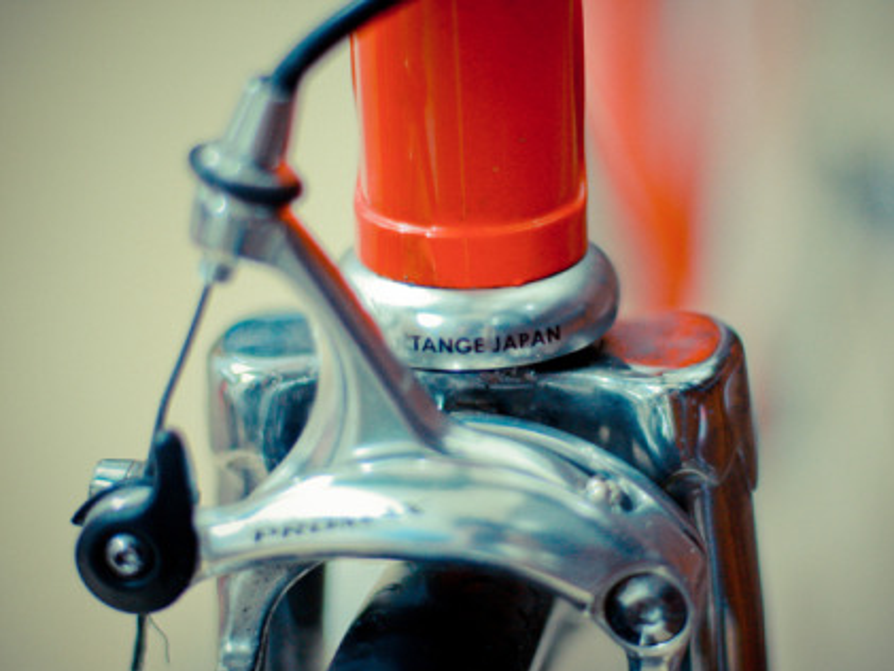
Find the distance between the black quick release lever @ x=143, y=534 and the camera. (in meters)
0.245 meters
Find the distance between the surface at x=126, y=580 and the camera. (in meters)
0.248 meters
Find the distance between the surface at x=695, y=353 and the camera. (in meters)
0.276 meters
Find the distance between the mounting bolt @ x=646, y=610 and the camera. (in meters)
0.256 meters
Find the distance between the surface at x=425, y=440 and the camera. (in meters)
0.252 meters
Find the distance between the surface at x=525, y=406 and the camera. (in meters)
0.269 meters
